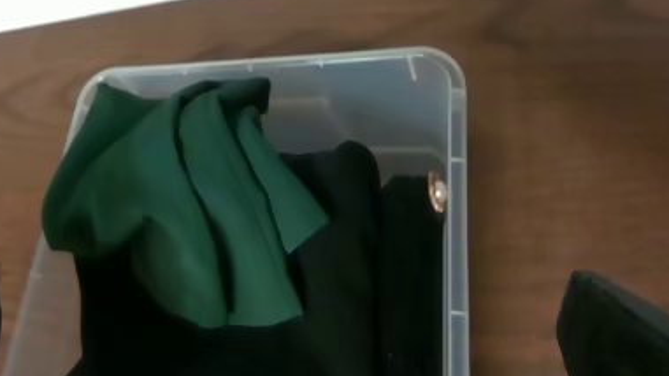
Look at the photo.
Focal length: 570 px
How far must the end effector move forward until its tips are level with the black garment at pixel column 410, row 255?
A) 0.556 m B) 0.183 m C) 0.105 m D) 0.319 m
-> B) 0.183 m
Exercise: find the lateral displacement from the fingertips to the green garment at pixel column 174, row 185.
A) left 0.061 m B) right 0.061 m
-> A) left 0.061 m
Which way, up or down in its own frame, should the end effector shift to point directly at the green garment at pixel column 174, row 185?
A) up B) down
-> B) down
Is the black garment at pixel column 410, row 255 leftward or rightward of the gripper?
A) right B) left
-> A) right
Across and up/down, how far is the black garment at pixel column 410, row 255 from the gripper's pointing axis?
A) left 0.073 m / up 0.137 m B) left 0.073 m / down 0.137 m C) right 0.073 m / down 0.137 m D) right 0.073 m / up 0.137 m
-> C) right 0.073 m / down 0.137 m
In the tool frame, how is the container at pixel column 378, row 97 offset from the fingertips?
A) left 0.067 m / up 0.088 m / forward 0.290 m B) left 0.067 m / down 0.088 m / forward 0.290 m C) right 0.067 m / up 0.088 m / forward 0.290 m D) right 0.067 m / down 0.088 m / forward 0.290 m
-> D) right 0.067 m / down 0.088 m / forward 0.290 m
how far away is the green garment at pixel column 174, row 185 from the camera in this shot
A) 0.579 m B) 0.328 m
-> B) 0.328 m
